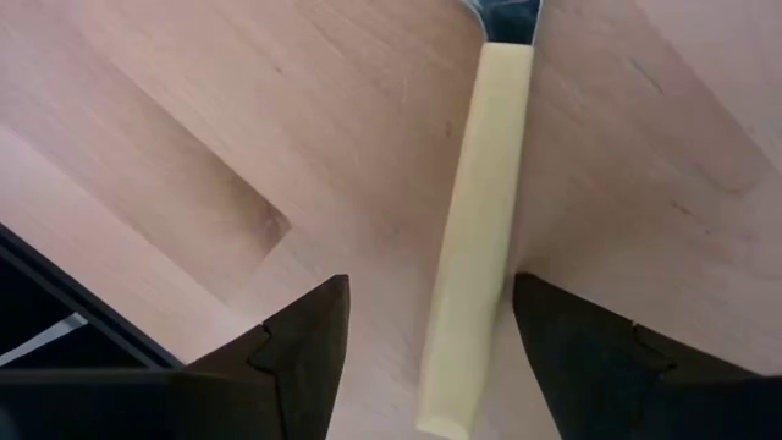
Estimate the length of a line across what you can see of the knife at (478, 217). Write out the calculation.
Actual span ≈ 1.2 cm
Edges: (448, 214), (511, 221)
Span in the image = √((511 - 448)² + (221 - 214)²) = 63 px
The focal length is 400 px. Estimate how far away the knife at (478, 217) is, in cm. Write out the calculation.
Distance = focal length · actual span / span in the image = 400 · 1.2 / 63 = 7.6 cm
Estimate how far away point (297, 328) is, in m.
0.072
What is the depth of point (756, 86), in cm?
6.6
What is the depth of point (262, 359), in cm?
6.1
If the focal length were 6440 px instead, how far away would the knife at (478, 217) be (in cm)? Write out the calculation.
Distance = focal length · actual span / span in the image = 6440 · 1.2 / 63 = 122.7 cm
